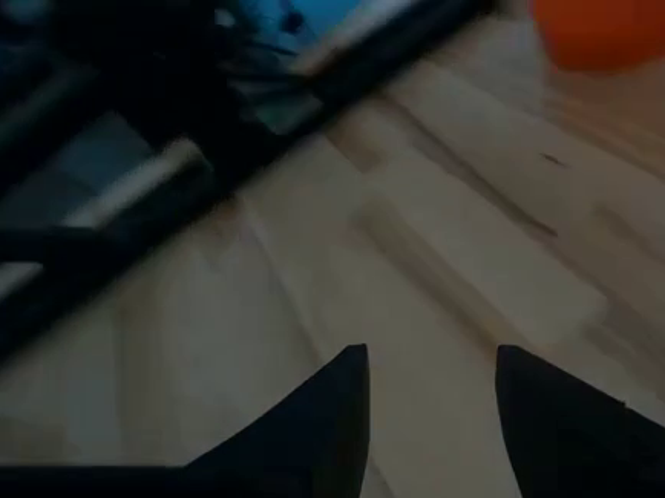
<question>What two moves in the plane normal to the approach direction would put the TCP in line with the orange bucket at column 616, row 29? (in mm) A rough figure will do.</question>
<answer>right 128 mm / up 93 mm</answer>
<question>L/R offset to the dark rail from the tips? (in mm) A rough figure will do.</question>
<answer>left 205 mm</answer>
<question>How far ahead of the fingertips is the dark rail, measured along the gripper's pointing direction? (in mm) A rough figure will do.</question>
<answer>around 333 mm</answer>
